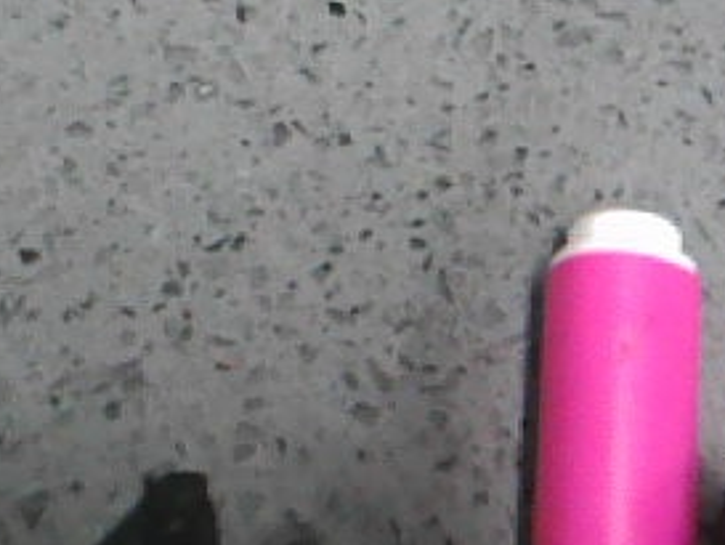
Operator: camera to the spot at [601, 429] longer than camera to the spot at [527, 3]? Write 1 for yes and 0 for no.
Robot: 0
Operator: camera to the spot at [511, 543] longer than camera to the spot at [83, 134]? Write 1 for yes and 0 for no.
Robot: 0
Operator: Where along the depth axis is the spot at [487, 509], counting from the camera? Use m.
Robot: roughly 0.134m
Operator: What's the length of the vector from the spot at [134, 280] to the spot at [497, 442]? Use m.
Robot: roughly 0.045m
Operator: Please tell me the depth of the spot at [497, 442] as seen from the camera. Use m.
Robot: roughly 0.135m
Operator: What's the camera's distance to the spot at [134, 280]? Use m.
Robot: roughly 0.149m
